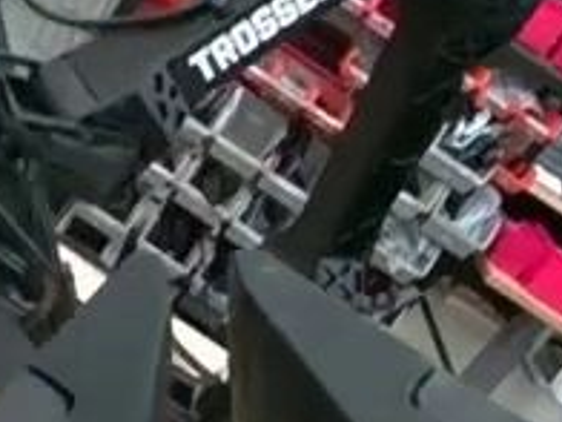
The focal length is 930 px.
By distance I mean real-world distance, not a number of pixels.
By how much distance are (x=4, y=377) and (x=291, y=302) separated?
376 mm

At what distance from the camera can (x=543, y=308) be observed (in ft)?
7.617

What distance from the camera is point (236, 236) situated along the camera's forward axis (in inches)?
92.10

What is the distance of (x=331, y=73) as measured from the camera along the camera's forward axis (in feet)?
7.360

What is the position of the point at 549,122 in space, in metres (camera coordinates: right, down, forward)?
(0.595, -0.209, 2.253)

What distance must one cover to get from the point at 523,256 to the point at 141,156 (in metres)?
1.972

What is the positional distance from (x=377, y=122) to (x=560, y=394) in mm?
3985

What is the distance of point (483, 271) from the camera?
232.2cm

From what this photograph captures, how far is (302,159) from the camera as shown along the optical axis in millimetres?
2296

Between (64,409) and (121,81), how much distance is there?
415mm

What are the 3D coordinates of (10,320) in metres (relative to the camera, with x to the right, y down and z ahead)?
(-0.133, 0.054, 0.445)

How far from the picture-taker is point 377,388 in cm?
7.4

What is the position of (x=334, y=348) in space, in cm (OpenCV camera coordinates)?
(0.4, 1.1, 8.1)

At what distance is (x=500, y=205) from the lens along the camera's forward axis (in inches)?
89.34

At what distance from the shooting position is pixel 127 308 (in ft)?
0.288

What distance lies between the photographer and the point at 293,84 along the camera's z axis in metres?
2.263
